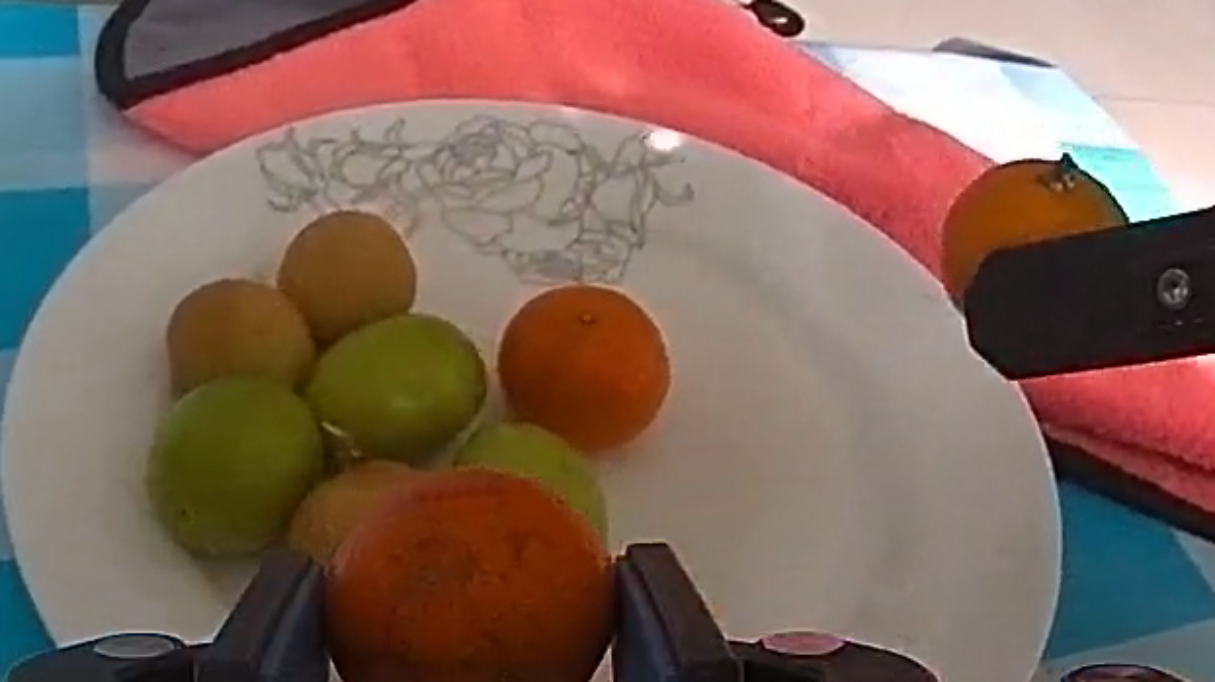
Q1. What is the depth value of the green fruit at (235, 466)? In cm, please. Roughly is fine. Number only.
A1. 24

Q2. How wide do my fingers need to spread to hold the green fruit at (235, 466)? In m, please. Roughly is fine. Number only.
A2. 0.03

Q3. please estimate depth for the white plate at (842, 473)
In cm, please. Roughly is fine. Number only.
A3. 29

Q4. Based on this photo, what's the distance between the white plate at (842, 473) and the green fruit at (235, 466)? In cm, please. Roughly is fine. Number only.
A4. 12

